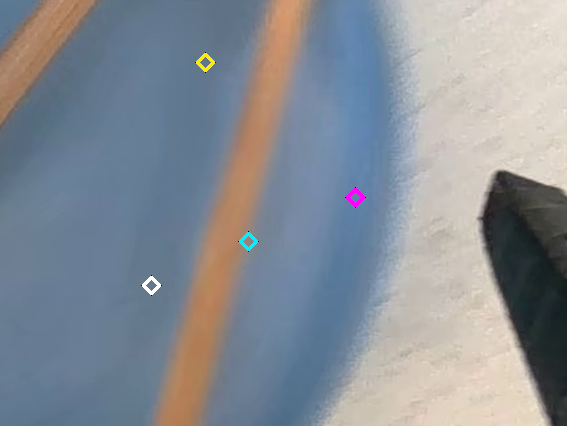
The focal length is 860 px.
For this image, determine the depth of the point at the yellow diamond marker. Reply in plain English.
Depth: 18.2cm.
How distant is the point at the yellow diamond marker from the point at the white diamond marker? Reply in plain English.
4.9cm
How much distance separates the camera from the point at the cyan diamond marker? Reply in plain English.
The depth is 17.4cm.
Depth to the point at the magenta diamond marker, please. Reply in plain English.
17.0cm, roughly.
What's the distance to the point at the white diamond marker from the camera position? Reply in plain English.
I'd estimate 17.2cm.
